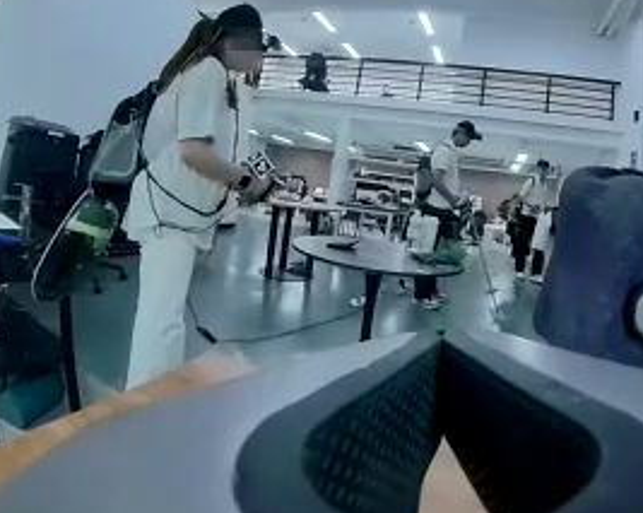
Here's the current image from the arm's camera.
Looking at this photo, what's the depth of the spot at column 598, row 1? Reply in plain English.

The depth of the spot at column 598, row 1 is 393 cm.

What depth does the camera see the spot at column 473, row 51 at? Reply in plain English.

From where the picture was taken, the spot at column 473, row 51 is about 549 cm away.

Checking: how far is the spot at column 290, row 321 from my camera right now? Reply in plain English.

The camera is separated from the spot at column 290, row 321 by 278 cm.

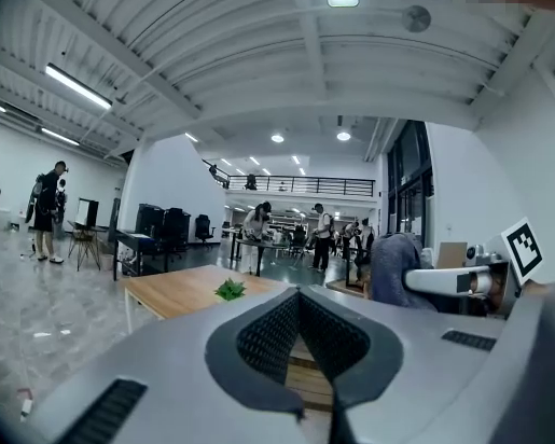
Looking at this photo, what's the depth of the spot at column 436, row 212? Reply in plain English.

The depth of the spot at column 436, row 212 is 200 cm.

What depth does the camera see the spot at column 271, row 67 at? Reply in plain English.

From where the picture was taken, the spot at column 271, row 67 is about 132 cm away.

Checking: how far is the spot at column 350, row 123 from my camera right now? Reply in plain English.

The camera is separated from the spot at column 350, row 123 by 489 cm.

